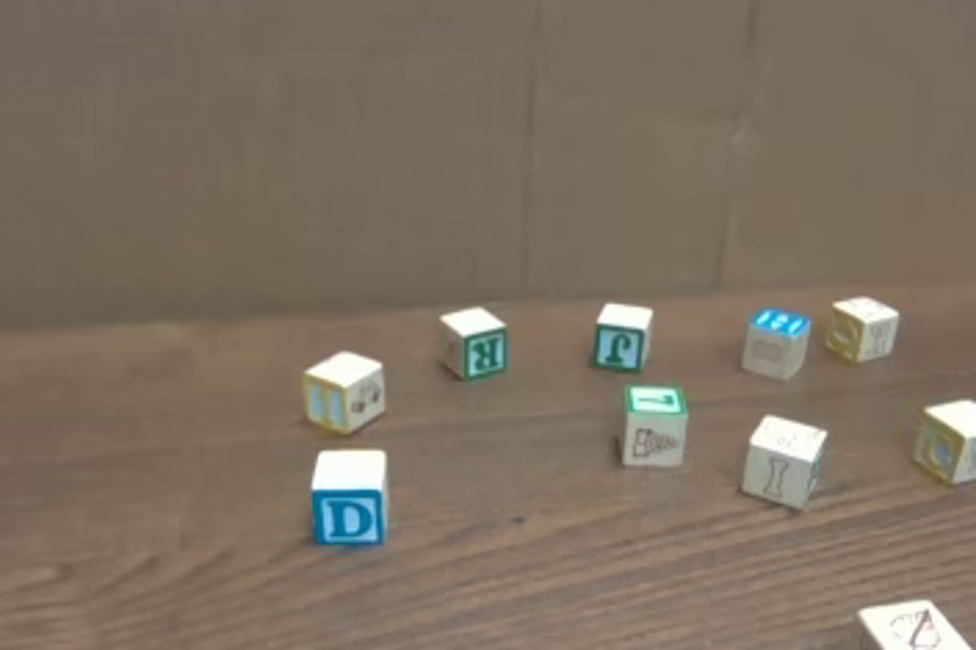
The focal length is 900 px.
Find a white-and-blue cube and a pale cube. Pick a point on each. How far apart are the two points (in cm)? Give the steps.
White-and-blue cube: at (352, 524), depth: about 38.5 cm
Pale cube: at (789, 446), depth: about 41.8 cm
Difference in the image plane: about 19.9 cm
Depth difference = 41.8 - 38.5 = 3.3 cm
Total distance = sqrt(difference in the image plane^2 + depth difference^2) = sqrt(19.9^2 + 3.3^2) = 20.2 cm
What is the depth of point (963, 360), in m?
0.574
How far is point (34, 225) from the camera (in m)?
0.550
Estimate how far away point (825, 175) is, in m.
0.638
